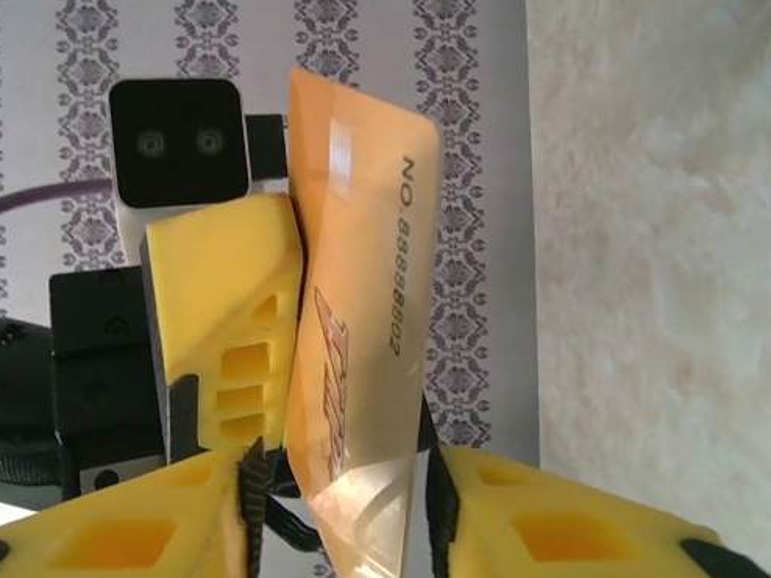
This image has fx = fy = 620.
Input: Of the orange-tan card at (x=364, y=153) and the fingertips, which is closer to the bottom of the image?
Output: the fingertips
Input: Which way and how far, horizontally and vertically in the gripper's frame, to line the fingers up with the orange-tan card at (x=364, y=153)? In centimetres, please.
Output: right: 0.2 cm, up: 4.7 cm
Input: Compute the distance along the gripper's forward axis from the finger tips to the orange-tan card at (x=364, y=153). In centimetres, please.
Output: 1.0 cm
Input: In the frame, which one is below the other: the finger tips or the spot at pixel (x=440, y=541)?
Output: the spot at pixel (x=440, y=541)
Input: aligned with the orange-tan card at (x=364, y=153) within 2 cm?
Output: no
